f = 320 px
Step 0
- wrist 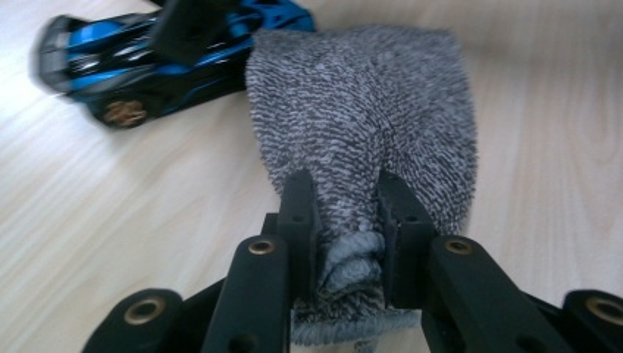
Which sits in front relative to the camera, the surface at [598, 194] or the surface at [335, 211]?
The surface at [335, 211].

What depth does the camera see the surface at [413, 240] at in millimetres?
About 76 mm.

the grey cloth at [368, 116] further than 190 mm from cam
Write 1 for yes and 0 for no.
0

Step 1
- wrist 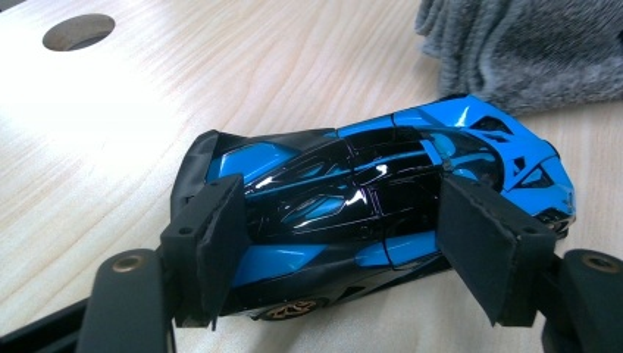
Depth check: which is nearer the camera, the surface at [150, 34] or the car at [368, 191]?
The car at [368, 191].

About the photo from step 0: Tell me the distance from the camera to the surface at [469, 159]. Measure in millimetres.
About 106 mm.

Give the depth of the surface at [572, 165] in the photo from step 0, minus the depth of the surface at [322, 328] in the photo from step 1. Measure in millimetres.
44 mm.

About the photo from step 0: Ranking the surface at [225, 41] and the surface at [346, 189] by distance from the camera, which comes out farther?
The surface at [225, 41].

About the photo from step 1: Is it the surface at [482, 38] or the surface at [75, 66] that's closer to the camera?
The surface at [482, 38].

